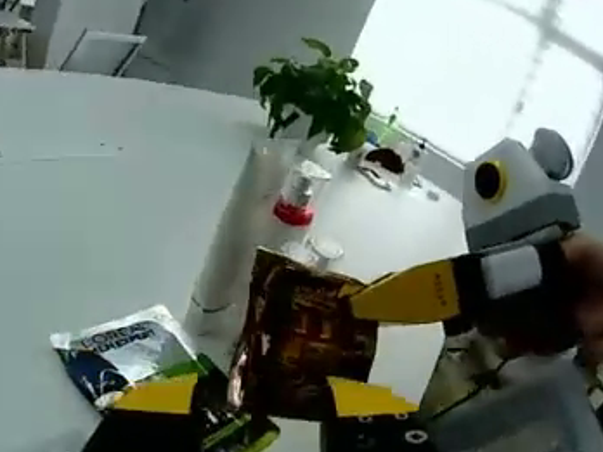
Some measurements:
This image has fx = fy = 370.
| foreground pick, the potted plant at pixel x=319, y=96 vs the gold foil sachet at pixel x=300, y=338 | The gold foil sachet |
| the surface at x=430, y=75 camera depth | 2.28m |
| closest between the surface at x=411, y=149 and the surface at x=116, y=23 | The surface at x=411, y=149 |
